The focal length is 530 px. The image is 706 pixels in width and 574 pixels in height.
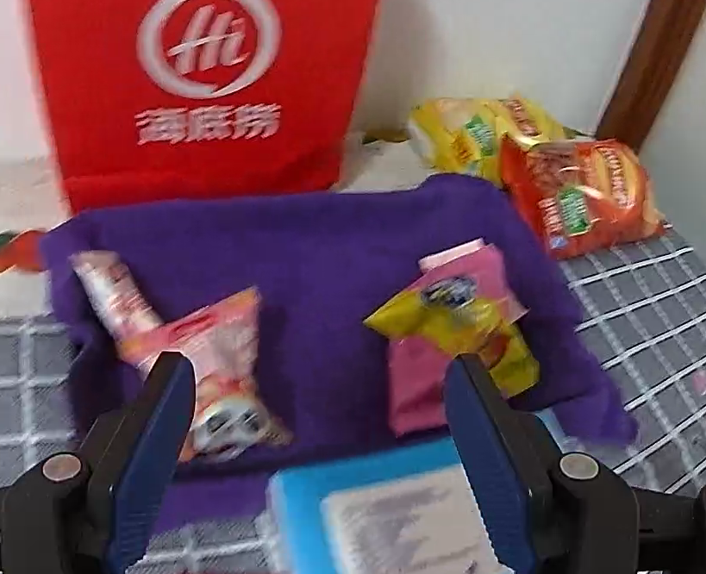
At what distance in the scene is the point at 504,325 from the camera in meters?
0.32

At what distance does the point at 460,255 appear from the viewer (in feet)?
1.32

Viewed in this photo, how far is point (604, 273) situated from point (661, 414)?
0.476ft

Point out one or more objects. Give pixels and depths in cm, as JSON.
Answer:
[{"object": "yellow packet", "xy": [459, 328], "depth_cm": 31.9}, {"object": "pink panda packet", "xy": [216, 363], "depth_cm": 25.7}, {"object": "purple cloth", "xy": [319, 258], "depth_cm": 39.0}, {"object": "red paper bag", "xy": [207, 27], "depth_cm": 27.9}]

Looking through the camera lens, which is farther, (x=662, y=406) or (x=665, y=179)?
(x=665, y=179)

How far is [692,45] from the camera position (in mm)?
543

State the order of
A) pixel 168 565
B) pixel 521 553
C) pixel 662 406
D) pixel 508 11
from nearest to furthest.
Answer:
pixel 521 553, pixel 168 565, pixel 662 406, pixel 508 11

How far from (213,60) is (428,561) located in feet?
0.99

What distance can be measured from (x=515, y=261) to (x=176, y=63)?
0.28m

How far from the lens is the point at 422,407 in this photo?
31.6cm

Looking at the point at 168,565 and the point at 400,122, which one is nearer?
the point at 168,565

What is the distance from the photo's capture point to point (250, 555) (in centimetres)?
25.5

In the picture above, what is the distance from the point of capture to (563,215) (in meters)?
0.43

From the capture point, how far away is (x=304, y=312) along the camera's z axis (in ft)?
1.18

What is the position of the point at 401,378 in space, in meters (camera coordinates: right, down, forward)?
(0.030, 0.057, 0.323)

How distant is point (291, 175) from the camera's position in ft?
1.31

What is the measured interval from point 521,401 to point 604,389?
58 millimetres

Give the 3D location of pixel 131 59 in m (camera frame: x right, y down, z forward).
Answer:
(-0.134, -0.136, 0.280)
